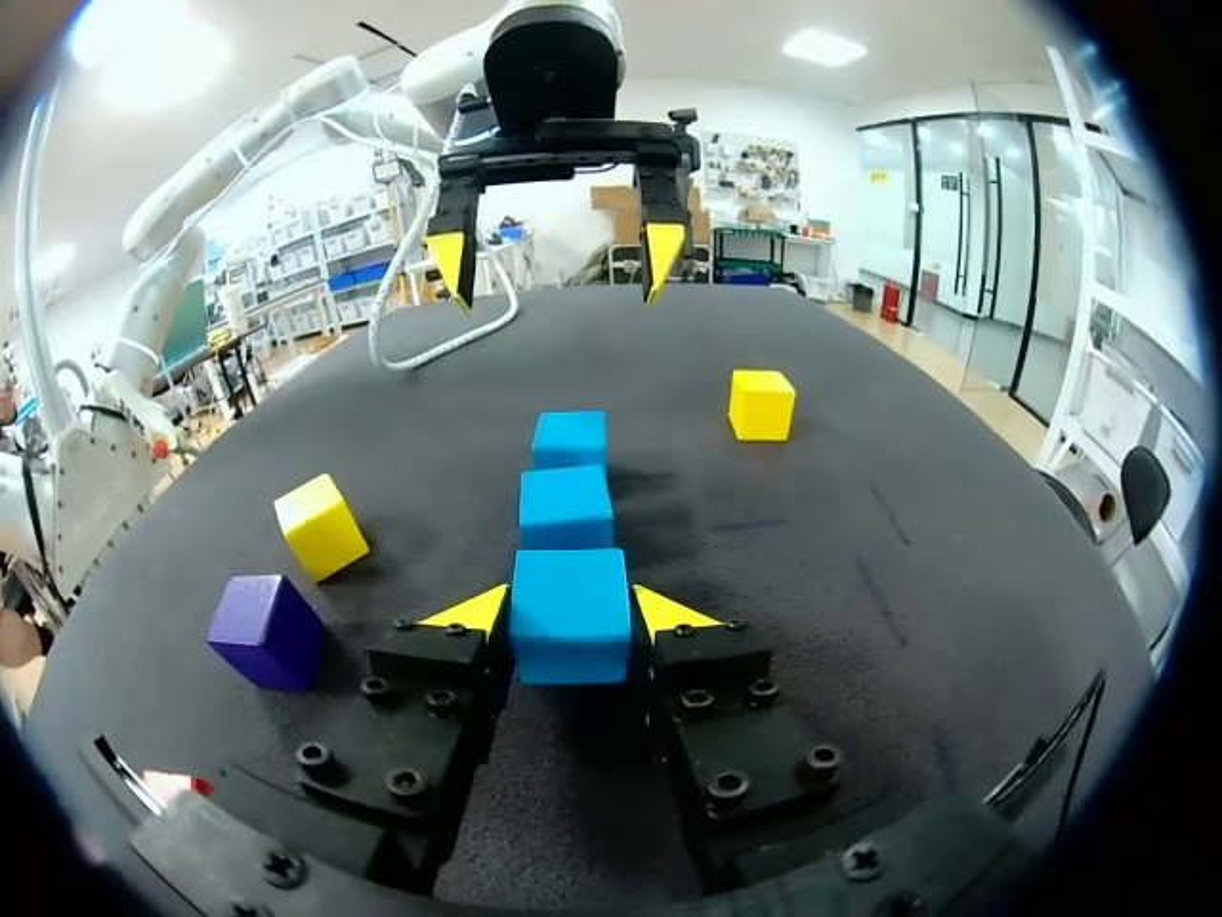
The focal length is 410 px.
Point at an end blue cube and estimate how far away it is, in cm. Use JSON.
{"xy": [569, 438], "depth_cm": 16.7}
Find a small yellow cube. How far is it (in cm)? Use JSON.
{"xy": [319, 530], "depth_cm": 13.3}
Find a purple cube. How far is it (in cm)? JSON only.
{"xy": [264, 631], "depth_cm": 8.3}
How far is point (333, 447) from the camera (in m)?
0.232
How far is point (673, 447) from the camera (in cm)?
20.7
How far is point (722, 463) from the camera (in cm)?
19.3
